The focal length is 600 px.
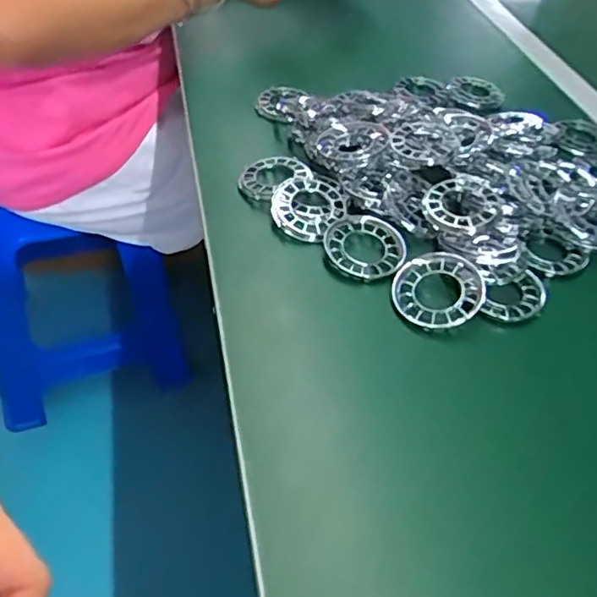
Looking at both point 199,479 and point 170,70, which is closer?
point 170,70

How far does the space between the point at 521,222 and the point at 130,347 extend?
91.2cm

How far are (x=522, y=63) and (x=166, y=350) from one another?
0.806 m

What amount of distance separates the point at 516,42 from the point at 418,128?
0.316 meters

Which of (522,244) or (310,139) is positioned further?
(310,139)

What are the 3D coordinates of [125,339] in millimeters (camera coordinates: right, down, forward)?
(-344, 82, 1202)

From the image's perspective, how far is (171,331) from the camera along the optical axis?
3.906 ft

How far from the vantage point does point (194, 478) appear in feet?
3.809

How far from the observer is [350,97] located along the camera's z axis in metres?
0.571

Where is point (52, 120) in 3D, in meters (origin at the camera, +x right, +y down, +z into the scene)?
(-0.301, -0.218, 0.739)

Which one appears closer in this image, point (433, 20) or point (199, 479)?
point (433, 20)

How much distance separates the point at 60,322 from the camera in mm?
1196

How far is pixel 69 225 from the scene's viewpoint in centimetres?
87.2

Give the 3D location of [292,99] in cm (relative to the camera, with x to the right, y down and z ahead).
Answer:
(-0.6, -19.1, 57.8)

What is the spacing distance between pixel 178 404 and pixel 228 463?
0.503 feet

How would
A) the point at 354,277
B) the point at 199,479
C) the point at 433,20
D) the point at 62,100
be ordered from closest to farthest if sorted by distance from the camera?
1. the point at 354,277
2. the point at 62,100
3. the point at 433,20
4. the point at 199,479

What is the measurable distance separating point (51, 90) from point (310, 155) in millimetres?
393

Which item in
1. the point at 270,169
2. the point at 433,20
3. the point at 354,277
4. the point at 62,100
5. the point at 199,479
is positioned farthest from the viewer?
the point at 199,479

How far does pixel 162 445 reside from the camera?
1177 mm

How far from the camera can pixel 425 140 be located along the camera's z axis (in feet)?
1.678

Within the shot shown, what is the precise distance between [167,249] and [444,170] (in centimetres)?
58.1

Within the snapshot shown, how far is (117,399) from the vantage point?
120.0 cm

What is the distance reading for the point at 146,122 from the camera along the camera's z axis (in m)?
0.781
